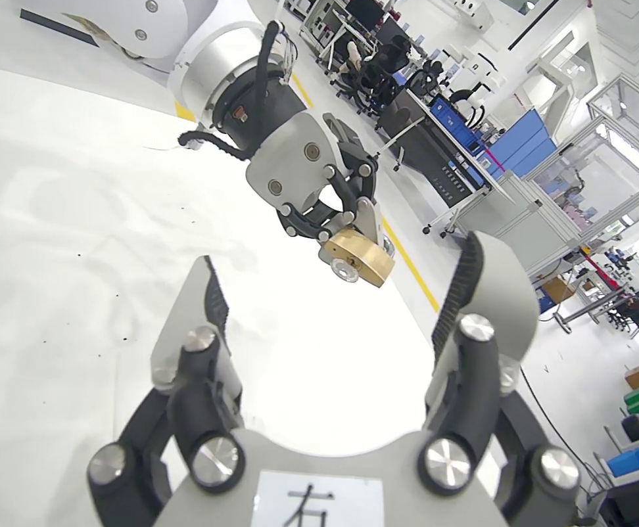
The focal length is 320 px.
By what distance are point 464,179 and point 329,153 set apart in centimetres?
329.5

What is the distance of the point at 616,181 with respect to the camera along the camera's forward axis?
8.713 feet

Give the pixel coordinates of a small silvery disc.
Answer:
(349, 269)

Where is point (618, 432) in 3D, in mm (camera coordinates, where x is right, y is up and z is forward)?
(3047, -1727, 2947)

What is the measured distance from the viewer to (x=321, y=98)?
3930 millimetres

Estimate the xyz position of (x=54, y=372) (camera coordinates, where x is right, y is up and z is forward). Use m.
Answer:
(-0.199, -0.082, 0.230)

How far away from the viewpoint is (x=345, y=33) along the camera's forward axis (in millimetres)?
4713

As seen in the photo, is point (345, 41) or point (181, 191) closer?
point (181, 191)

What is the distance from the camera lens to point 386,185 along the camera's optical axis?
3295 mm

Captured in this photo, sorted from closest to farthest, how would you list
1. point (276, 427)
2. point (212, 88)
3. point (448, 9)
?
point (212, 88)
point (276, 427)
point (448, 9)

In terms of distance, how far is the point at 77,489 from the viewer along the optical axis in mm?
200

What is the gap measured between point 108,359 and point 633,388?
6492mm

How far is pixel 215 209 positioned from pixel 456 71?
499.9 cm

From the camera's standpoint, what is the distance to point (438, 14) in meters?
5.634

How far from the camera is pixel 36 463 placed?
0.196 metres

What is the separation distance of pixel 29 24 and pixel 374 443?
2489mm

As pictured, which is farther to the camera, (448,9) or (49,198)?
(448,9)

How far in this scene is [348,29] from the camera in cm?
445.5
